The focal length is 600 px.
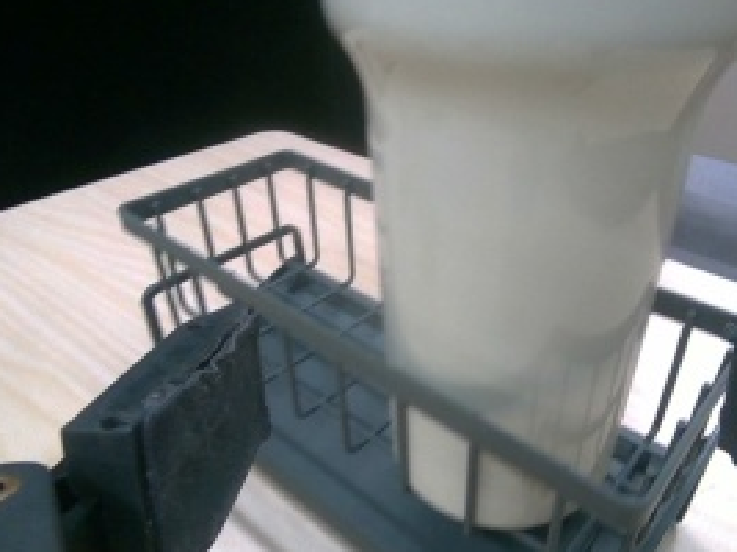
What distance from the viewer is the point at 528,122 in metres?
0.112

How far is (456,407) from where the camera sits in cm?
15.3

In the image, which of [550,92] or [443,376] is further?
[443,376]

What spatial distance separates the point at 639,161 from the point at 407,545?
162 millimetres

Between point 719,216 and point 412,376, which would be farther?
point 719,216

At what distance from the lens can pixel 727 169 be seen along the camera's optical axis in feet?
7.212

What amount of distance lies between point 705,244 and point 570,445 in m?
1.874

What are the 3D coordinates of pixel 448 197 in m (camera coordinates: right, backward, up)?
(0.018, -0.129, 0.017)

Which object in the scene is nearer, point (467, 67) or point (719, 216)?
point (467, 67)

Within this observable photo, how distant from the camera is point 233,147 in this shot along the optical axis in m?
0.615

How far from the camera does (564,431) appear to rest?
154mm

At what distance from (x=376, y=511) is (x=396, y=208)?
136 millimetres

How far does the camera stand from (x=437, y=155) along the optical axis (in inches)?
4.96

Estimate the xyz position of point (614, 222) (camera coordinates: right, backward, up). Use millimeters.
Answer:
(53, -124, 12)

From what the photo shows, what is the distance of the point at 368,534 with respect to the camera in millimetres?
223

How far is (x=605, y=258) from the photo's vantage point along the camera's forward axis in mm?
128

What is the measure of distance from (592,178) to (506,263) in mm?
26
